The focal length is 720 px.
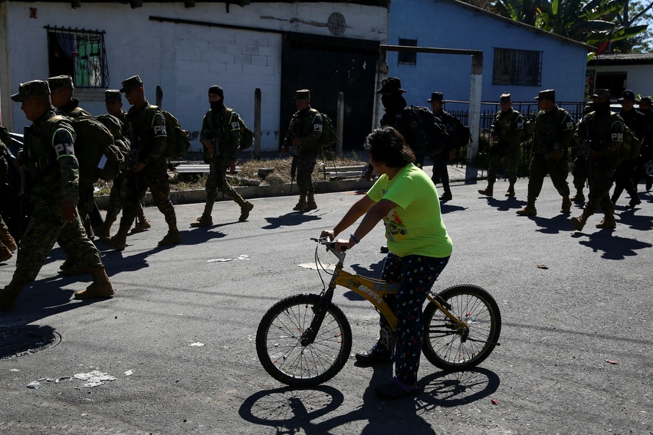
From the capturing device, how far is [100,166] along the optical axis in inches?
267

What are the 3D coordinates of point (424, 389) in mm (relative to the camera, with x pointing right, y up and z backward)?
(632, -1104, -4617)

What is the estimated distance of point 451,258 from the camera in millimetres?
8145

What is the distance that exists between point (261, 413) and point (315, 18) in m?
17.1

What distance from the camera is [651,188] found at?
1486cm

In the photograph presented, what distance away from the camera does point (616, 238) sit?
9.57 m

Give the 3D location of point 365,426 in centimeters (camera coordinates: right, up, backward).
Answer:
(22, -118, -406)

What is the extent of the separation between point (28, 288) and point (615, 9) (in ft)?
87.8

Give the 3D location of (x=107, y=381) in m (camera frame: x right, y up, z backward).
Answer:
(-1.38, -1.04, -4.58)

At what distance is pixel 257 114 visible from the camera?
15526 mm

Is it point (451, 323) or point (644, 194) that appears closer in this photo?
point (451, 323)

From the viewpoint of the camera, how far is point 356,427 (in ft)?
13.3

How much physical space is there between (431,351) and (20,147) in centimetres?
634

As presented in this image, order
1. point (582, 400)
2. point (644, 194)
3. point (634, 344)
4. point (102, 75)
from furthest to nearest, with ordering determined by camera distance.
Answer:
point (102, 75), point (644, 194), point (634, 344), point (582, 400)

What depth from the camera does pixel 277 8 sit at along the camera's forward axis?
1919 centimetres

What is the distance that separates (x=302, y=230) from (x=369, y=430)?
19.4ft

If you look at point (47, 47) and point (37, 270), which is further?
point (47, 47)

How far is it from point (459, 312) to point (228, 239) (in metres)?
4.81

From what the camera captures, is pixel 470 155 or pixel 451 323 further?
pixel 470 155

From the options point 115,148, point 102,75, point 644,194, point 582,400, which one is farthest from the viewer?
point 102,75

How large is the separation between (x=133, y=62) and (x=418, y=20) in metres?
9.23

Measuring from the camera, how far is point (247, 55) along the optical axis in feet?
62.1

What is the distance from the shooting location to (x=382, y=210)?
423 centimetres
